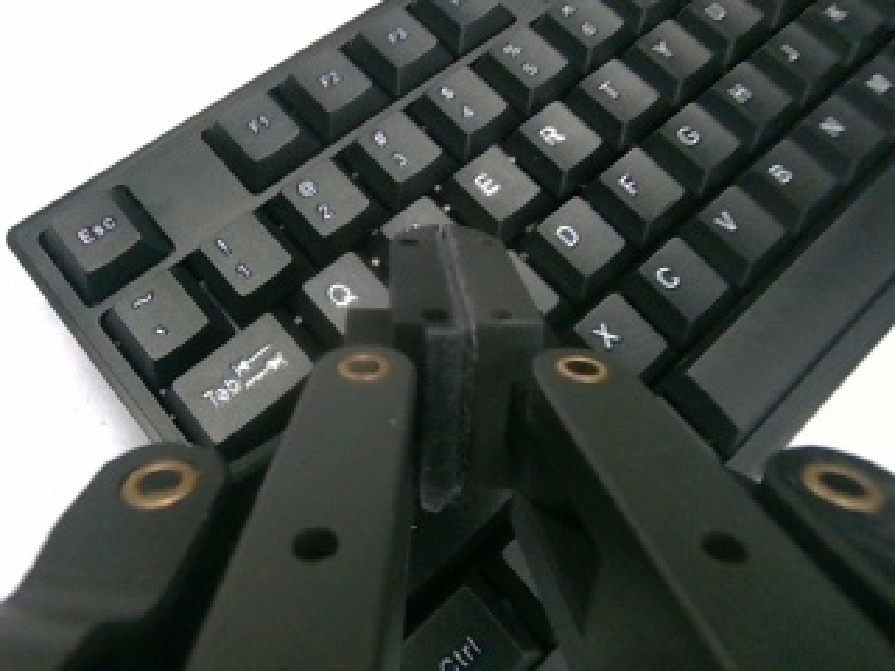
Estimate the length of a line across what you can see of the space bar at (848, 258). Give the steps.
Real size ≈ 1.5 cm
Edges: (824, 233), (879, 289)
Size in the image = sqrt((879 - 824)^2 + (289 - 233)^2) = 78 px
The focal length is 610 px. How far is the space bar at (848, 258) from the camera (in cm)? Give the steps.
Distance = focal length * real size / size in the image = 610 * 1.5 / 78 = 11.7 cm
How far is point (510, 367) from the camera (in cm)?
8.2
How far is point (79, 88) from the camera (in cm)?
14.8
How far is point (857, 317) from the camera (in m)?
0.119
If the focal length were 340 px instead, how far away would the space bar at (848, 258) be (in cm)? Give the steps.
Distance = focal length * real size / size in the image = 340 * 1.5 / 78 = 6.5 cm
